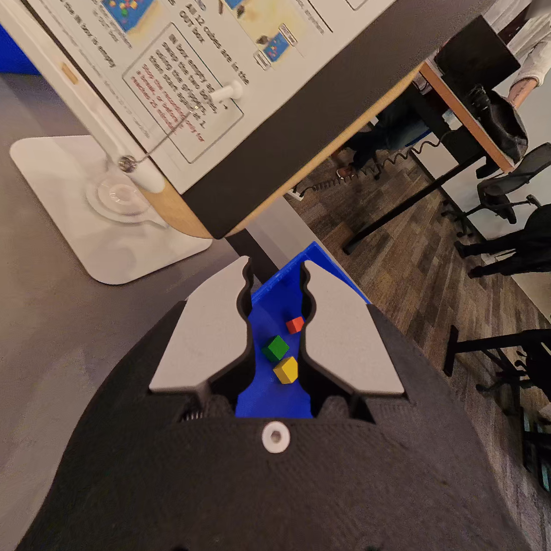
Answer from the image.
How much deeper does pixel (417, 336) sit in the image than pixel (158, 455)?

1.849 metres.

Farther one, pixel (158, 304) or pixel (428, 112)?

Pixel (428, 112).

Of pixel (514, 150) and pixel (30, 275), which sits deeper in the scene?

Pixel (514, 150).

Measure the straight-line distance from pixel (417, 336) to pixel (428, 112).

1.564 metres.

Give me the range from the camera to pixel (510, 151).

1.049 metres.

